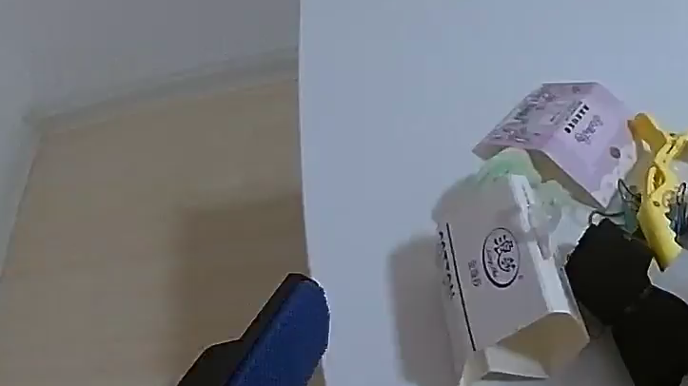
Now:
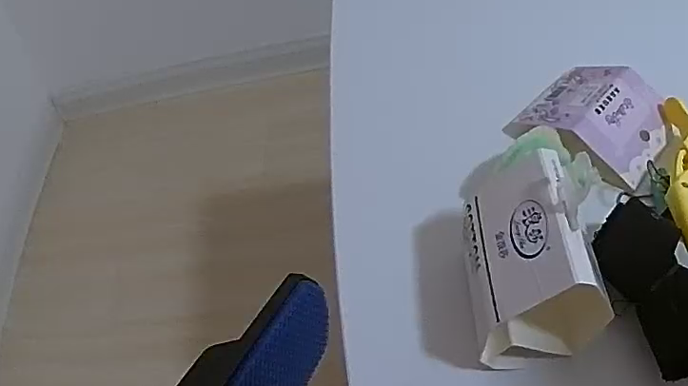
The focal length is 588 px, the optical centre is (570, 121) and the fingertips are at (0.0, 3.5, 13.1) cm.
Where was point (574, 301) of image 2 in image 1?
[548, 329]
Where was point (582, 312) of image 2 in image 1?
[557, 338]
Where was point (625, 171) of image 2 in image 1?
[596, 190]
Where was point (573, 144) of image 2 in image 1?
[543, 165]
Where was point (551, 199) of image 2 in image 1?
[522, 227]
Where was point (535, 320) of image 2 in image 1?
[511, 346]
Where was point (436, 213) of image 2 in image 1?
[408, 239]
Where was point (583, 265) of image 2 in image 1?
[556, 293]
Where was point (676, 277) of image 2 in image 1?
[649, 297]
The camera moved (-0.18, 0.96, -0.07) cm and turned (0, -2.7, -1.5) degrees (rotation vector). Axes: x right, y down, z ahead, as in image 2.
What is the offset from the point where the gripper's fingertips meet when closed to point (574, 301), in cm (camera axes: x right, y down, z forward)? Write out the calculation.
Match in image 1: (548, 329)
Lens distortion: too large to triangulate
Depth by eye ≈ 19.8 cm
Right of the camera ≈ 0.1 cm
Down from the camera ≈ 6.3 cm
From the fingertips = (right, down, depth) - fingertips = (0.1, 6.3, 19.8) - (0.0, 3.5, 13.1) = (0.1, 2.8, 6.7) cm
Between the fingers? no
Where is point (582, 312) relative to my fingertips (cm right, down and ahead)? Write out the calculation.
Match in image 1: (557, 338)
Lens distortion: too large to triangulate
Depth by eye ≈ 20.6 cm
Right of the camera ≈ 0.4 cm
Down from the camera ≈ 6.9 cm
From the fingertips = (right, down, depth) - fingertips = (0.4, 6.9, 20.6) - (0.0, 3.5, 13.1) = (0.4, 3.4, 7.5) cm
Between the fingers? no
